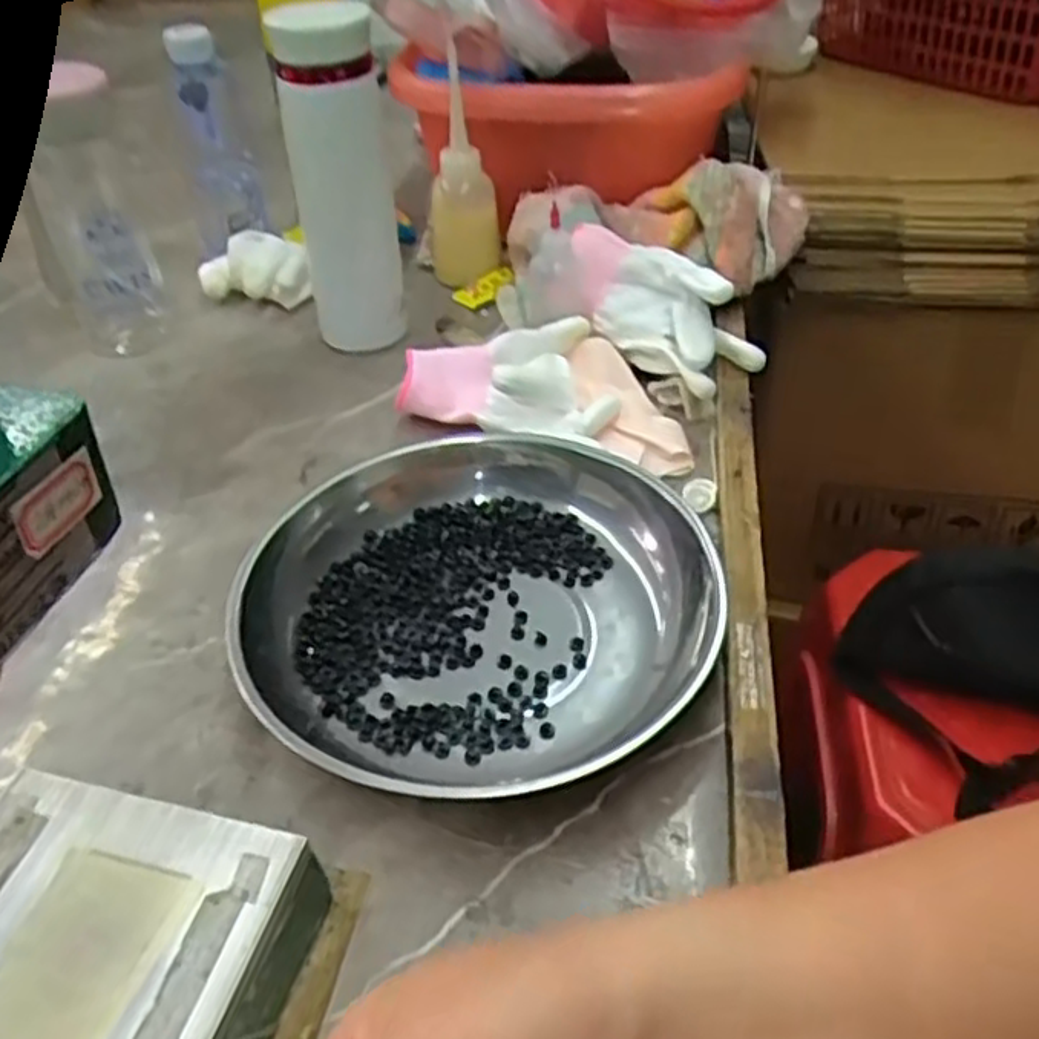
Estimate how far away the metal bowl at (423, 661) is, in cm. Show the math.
Endpoints: (226, 616), (729, 616)
Actual size ≈ 24.2 cm
Size in pixels = 729 - 226 = 503 px
Focal length ≈ 940 px
Distance = focal length * actual size / size in pixels = 940 * 24.2 / 503 = 45.2 cm
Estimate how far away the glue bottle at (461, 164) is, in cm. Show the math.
Endpoints: (450, 38), (465, 287)
Actual size ≈ 18.7 cm
Size in pixels = sqrt((465 - 450)^2 + (287 - 38)^2) = 249 px
Distance = focal length * actual size / size in pixels = 940 * 18.7 / 249 = 70.6 cm
